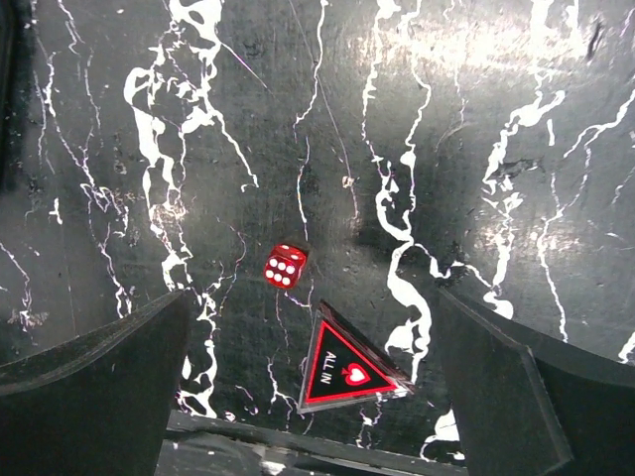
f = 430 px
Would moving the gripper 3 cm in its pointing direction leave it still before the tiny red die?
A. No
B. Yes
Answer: B. Yes
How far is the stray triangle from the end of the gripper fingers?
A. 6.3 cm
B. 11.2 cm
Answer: B. 11.2 cm
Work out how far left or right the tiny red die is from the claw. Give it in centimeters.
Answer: Left by 0.6 cm.
